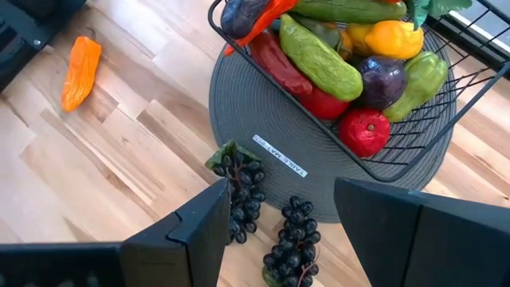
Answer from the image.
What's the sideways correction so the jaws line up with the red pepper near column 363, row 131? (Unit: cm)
12.2 cm right
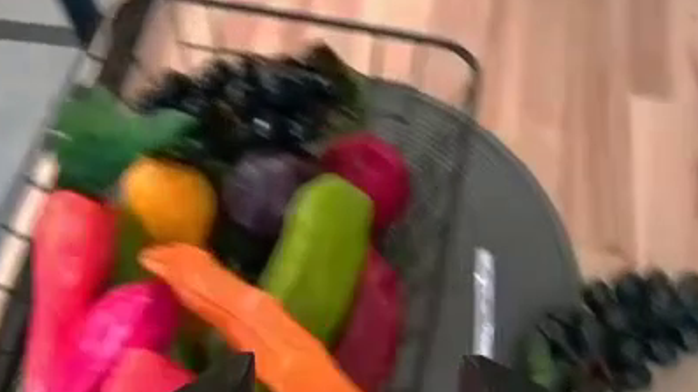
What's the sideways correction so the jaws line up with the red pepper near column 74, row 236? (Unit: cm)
13.2 cm left
